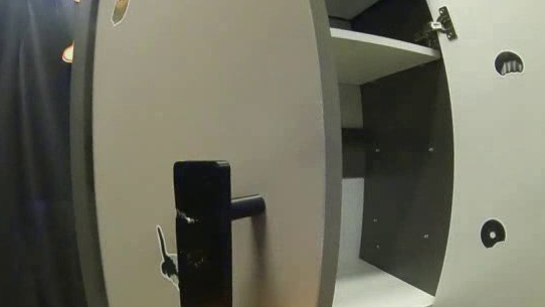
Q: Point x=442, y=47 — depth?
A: Roughly 43.7 centimetres.
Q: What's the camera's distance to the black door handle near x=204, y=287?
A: Roughly 10.7 centimetres.
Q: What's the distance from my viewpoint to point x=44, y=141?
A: Roughly 77.4 centimetres.
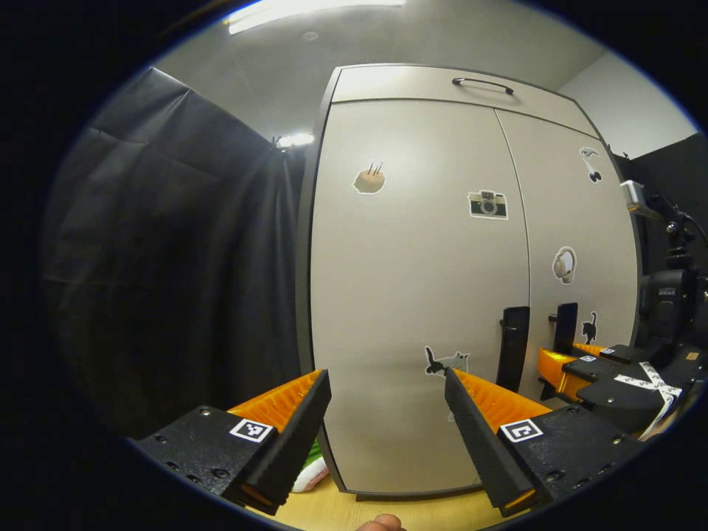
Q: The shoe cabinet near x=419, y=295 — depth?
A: Roughly 23.7 centimetres.
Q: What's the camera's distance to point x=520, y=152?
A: Roughly 22.6 centimetres.
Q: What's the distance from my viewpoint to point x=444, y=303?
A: Roughly 23.1 centimetres.
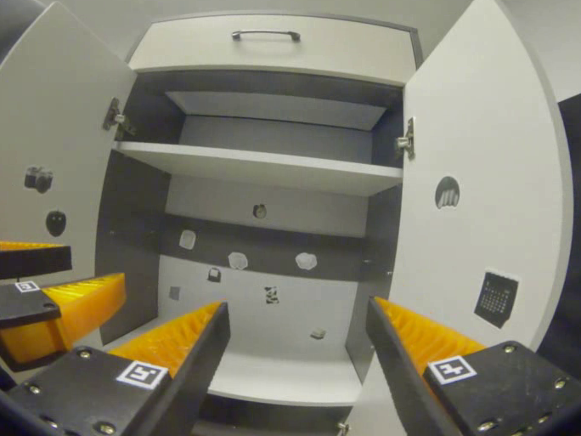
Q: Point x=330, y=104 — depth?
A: Roughly 49.5 centimetres.
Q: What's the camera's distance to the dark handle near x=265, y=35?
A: Roughly 37.0 centimetres.
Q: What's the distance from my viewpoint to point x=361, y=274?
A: Roughly 58.3 centimetres.
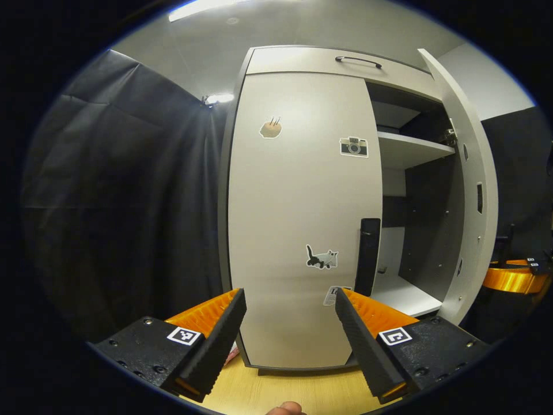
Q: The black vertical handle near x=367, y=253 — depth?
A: Roughly 23.4 centimetres.
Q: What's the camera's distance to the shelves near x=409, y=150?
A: Roughly 31.3 centimetres.
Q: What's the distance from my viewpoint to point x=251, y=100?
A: Roughly 29.3 centimetres.
